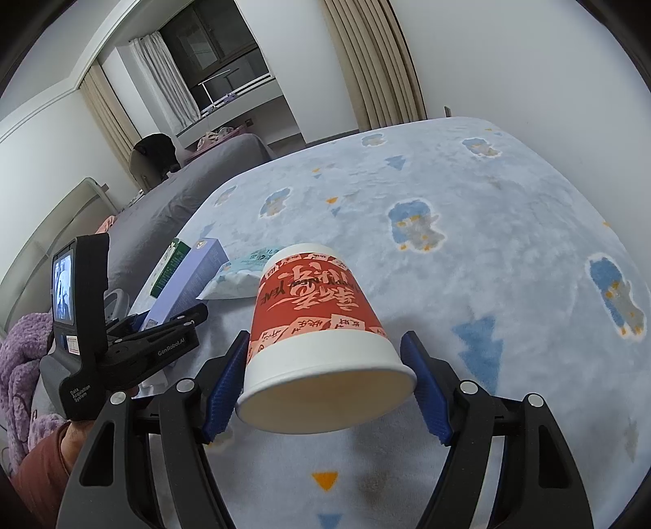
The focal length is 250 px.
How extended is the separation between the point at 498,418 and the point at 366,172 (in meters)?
0.347

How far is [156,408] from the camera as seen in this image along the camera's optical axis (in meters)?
0.063

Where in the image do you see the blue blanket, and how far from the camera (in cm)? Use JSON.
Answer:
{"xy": [488, 244], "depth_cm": 18.2}

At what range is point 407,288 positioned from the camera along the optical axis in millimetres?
186

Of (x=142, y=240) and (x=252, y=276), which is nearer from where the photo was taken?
(x=252, y=276)

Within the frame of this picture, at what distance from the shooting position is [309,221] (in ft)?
0.993

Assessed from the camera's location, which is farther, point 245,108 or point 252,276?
point 245,108

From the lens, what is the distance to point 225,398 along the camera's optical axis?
7.6cm

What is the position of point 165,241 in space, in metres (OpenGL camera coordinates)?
(-0.527, 0.118, -0.685)

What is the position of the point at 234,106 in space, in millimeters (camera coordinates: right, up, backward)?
(-901, 1668, -1901)

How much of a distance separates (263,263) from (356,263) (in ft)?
0.273

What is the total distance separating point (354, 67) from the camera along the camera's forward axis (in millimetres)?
1301

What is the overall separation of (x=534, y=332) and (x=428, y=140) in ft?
1.201

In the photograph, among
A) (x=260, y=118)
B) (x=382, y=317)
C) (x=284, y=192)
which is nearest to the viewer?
(x=382, y=317)

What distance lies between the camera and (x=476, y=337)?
0.457 ft

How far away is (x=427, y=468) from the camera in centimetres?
9.9

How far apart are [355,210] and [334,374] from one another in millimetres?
241

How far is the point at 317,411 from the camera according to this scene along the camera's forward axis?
92mm
